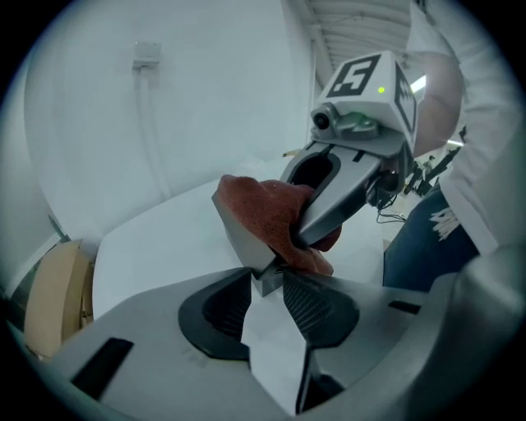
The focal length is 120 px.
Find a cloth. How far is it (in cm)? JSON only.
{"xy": [279, 210], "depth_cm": 8.6}
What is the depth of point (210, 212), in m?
0.328
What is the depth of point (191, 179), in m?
0.456
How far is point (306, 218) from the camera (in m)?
0.094
